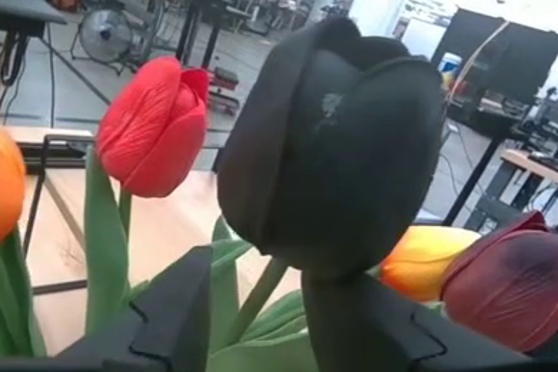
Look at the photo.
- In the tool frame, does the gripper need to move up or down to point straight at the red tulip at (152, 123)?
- up
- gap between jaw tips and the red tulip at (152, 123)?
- roughly 6.1 centimetres
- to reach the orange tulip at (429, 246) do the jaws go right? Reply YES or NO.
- YES
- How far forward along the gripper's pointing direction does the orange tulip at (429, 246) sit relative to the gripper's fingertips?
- roughly 6.6 centimetres
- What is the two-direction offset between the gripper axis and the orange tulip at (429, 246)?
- right by 7.5 centimetres, then down by 3.2 centimetres
